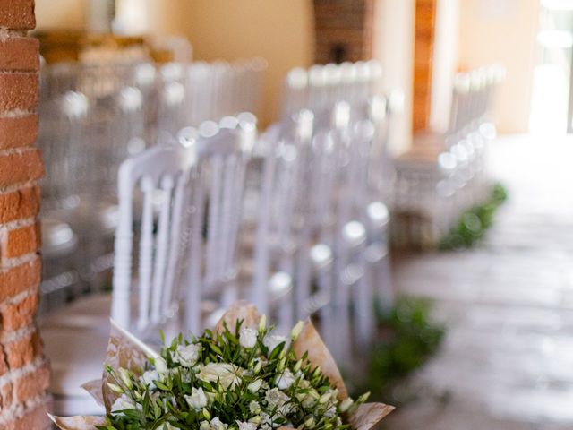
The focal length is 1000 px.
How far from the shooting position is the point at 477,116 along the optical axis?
7.11m

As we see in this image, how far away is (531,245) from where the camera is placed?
621cm

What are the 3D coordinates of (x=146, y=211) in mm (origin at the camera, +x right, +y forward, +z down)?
(-324, 2318, -7)

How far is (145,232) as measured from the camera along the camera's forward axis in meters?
2.33

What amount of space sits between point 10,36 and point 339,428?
0.85 metres

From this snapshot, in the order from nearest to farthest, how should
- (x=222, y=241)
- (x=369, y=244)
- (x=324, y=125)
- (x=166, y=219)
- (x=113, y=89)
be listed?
1. (x=166, y=219)
2. (x=222, y=241)
3. (x=324, y=125)
4. (x=369, y=244)
5. (x=113, y=89)

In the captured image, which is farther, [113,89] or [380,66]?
[380,66]

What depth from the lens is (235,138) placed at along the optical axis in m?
2.68

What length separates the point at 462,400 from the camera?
11.5ft

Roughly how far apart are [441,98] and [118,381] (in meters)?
8.64

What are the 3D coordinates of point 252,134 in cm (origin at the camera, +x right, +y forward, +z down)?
(-10, 279, -22)

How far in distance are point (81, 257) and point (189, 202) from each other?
71.1 inches

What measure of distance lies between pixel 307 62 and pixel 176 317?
6.69 m

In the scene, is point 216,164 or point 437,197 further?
point 437,197

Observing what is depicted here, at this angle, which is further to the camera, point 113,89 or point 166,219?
point 113,89

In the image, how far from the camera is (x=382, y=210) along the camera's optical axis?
4.29 m

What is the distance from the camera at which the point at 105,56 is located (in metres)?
7.66

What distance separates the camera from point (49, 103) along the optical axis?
3.73 meters

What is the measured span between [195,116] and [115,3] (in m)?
2.65

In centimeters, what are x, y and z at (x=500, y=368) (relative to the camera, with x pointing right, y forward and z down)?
(83, 387, 59)

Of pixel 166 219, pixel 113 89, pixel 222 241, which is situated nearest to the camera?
pixel 166 219

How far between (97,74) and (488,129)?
10.5 feet

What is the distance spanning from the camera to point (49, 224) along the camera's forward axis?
355 centimetres
